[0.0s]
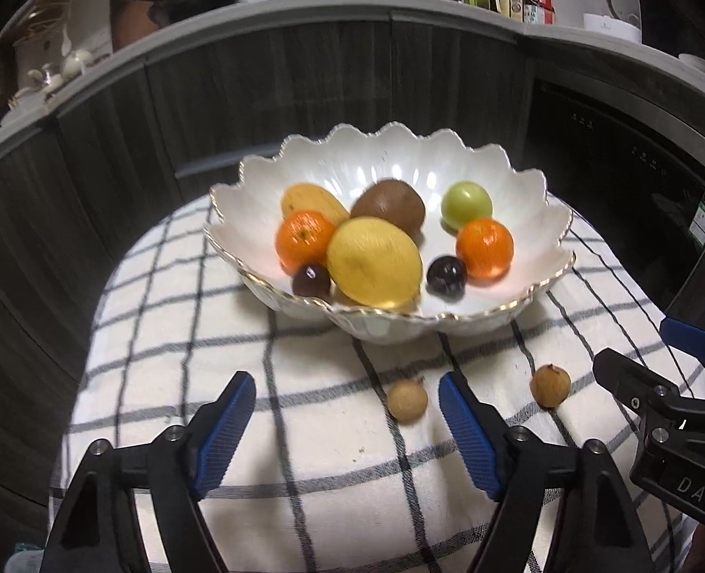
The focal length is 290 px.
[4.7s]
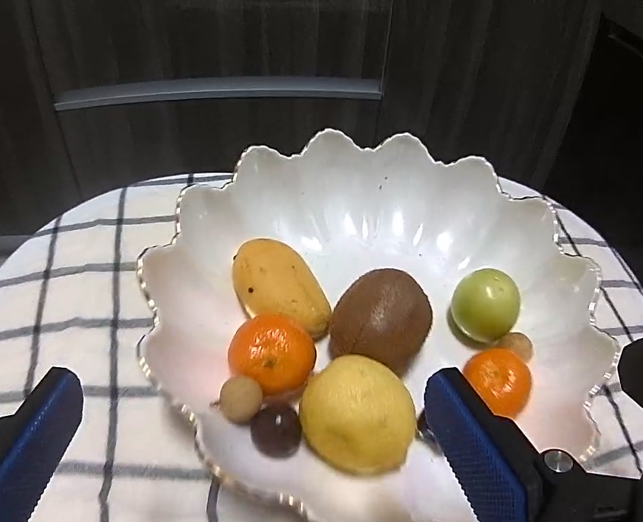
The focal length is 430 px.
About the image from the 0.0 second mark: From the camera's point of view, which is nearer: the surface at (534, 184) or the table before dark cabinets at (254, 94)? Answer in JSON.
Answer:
{"result": "surface at (534, 184)"}
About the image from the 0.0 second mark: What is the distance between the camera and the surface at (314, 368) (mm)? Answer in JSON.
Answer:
{"result_mm": 174}
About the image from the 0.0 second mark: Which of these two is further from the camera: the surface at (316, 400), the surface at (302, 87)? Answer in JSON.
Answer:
{"result": "surface at (302, 87)"}
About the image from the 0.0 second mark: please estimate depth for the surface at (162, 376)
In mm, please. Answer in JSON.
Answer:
{"result_mm": 166}
